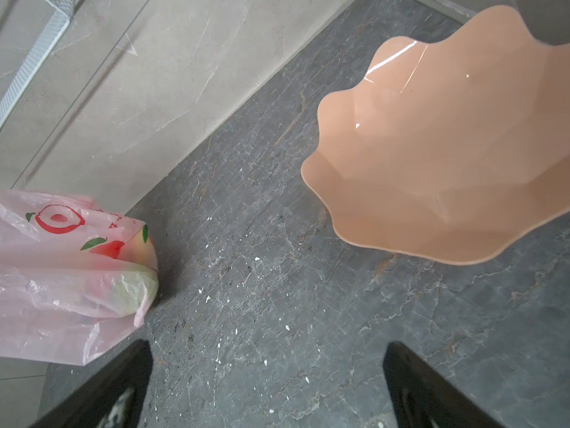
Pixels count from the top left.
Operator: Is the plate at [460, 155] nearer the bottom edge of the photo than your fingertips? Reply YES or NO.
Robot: NO.
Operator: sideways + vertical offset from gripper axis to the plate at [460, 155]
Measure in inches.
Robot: 8.4 in to the right and 0.9 in up, then it's aligned.
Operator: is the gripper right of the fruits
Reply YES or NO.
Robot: YES
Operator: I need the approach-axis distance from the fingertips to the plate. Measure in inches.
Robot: Around 7.7 in to go.
